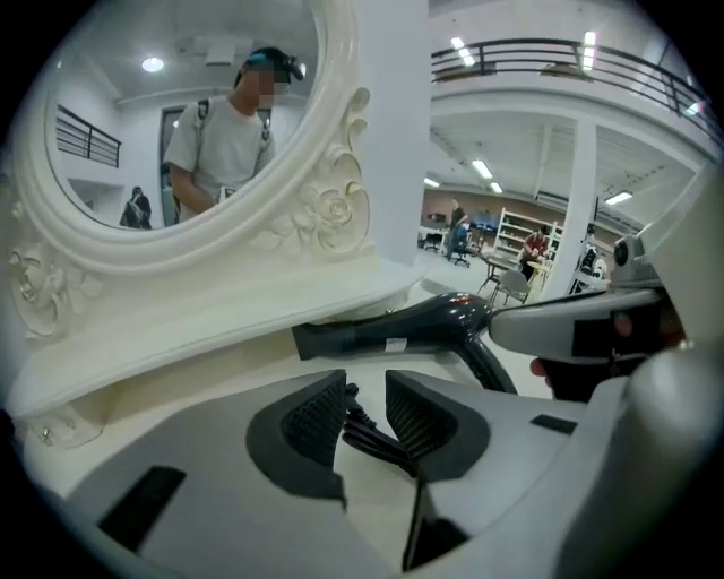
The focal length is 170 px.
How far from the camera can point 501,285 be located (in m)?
2.039

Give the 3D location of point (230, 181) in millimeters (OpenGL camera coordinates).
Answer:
(-188, 147, -183)

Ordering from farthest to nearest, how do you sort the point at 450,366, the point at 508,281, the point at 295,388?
1. the point at 508,281
2. the point at 450,366
3. the point at 295,388

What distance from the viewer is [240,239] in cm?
19.8

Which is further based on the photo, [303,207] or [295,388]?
[303,207]

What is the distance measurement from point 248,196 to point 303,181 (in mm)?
83

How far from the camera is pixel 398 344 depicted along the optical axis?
0.710 ft

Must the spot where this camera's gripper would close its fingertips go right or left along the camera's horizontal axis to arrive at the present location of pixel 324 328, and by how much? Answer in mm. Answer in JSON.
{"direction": "left", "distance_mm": 60}

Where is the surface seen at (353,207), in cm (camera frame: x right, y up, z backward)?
(-1.9, 14.4, -29.7)

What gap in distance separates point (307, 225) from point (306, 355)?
0.198 metres

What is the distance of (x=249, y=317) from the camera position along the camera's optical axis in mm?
162

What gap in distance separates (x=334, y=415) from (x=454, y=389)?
71 mm

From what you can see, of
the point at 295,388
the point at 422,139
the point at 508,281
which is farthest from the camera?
the point at 508,281

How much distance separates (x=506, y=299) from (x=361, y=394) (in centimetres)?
334.0

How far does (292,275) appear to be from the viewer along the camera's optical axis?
0.262 m

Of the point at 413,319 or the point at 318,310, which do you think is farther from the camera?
the point at 413,319

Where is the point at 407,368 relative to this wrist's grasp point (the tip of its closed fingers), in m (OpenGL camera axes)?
(0.056, -0.068, -0.123)

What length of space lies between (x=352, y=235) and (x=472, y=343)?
0.882ft

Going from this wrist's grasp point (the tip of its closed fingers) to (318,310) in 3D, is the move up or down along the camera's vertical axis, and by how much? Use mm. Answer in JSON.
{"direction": "up", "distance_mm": 26}

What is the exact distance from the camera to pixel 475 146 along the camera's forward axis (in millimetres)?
2296

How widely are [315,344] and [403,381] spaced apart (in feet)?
0.504

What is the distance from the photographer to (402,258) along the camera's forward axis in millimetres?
542

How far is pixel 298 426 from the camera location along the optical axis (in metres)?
0.061

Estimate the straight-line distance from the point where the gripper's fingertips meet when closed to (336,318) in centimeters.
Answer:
12.7

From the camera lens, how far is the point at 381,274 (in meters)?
0.289

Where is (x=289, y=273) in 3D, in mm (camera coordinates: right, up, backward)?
(-123, 21, -269)
